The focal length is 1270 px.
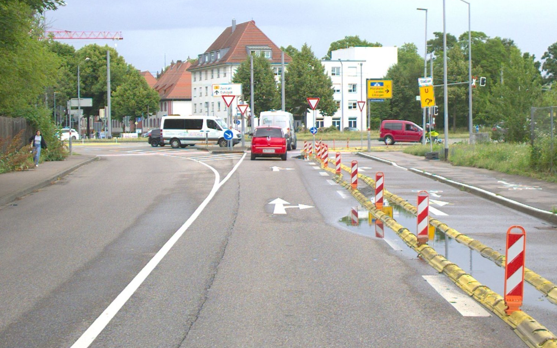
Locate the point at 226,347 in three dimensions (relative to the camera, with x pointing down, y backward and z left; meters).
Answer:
(1.15, -8.45, 0.35)

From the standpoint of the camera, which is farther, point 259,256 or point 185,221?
point 185,221

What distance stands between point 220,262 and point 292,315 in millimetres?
3828

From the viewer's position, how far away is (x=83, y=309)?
10064mm

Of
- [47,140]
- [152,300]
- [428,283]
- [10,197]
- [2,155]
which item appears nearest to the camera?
[152,300]

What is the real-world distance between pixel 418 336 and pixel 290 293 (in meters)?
2.44

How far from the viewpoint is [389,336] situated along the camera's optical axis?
8.97 meters

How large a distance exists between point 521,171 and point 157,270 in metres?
22.2

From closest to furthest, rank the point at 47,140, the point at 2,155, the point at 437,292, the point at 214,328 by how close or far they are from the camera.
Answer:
the point at 214,328 < the point at 437,292 < the point at 2,155 < the point at 47,140

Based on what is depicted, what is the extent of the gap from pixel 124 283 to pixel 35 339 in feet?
10.1

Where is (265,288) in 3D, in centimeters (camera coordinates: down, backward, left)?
(103, -1148, 11)

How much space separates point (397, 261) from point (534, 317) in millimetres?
4062

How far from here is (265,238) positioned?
53.8 ft

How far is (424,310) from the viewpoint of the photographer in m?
10.3

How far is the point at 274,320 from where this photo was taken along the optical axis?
9795mm

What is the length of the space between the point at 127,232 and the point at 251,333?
8.48 metres

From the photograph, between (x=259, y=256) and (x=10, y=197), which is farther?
(x=10, y=197)

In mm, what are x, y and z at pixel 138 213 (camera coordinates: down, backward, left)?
(651, -21185, 2348)

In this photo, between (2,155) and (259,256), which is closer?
(259,256)

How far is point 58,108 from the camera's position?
62.3 metres

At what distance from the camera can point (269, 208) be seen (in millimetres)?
22030

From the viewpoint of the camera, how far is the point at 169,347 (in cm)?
840

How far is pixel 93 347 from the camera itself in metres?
8.50
